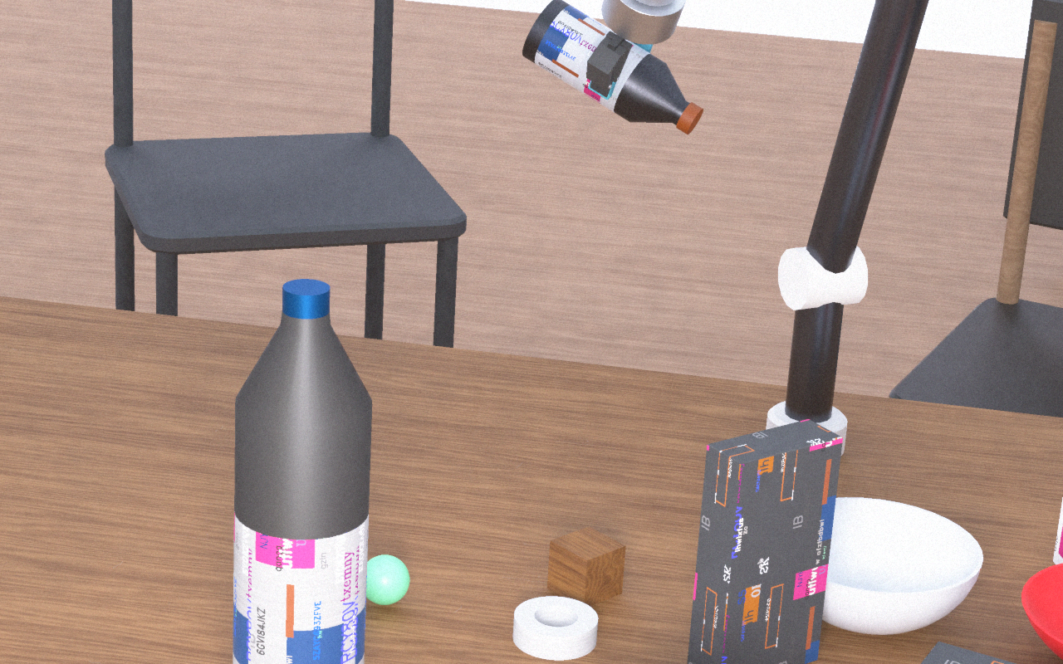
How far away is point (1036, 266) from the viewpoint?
4436 mm

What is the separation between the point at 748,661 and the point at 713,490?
0.134 meters

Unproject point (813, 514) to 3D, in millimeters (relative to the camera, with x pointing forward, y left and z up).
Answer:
(1618, -198, -128)

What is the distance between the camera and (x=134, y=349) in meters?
2.154

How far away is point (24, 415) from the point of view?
200.1 centimetres

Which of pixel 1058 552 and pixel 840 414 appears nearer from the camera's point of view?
pixel 1058 552

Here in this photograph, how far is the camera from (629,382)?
214.7 centimetres

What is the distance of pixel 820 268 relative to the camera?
6.348 ft

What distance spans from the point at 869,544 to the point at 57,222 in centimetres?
284.2

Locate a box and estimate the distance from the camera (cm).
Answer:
(765, 546), 160.0 cm

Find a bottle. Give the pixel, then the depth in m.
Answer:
(638, 80), 2.258 m

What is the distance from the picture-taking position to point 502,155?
4.922 meters

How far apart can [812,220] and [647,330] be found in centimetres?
75.4

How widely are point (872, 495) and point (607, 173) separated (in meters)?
2.944

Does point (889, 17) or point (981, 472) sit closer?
point (889, 17)

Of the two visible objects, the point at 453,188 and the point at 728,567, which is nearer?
the point at 728,567

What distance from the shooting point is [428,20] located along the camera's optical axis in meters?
6.001

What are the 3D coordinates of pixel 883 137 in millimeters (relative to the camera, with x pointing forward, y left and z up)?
(1864, -285, 158)

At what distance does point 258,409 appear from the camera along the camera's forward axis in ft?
4.750
